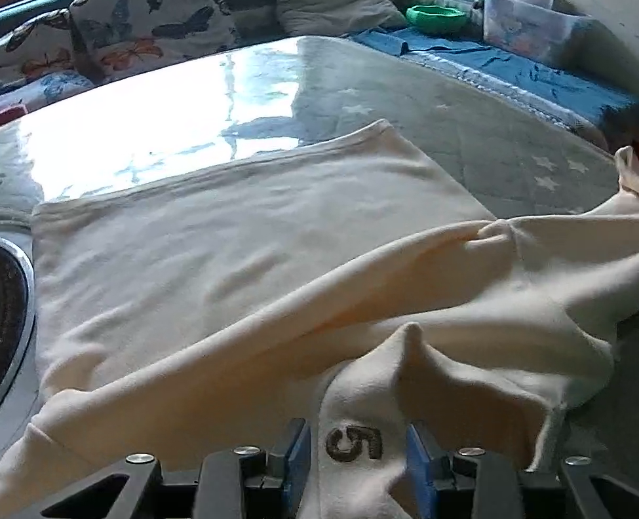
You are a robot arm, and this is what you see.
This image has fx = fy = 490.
quick check: the cream garment at (251, 272) or pixel (307, 42) closer to cam? -> cream garment at (251, 272)
Need the farther of pixel (245, 43) and pixel (36, 518) from the camera. -> pixel (245, 43)
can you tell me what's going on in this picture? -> a piece of fabric is spread out and bunched up on a shiny surface, with dark gripper jaws at the bottom edge of the view. in the background there are patterned cushions, some bedding and a couple of plastic containers.
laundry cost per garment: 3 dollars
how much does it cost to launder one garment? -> 3 dollars
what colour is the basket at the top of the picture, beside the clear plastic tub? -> it's bright green.
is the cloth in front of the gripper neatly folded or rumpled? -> rumpled, not neatly folded
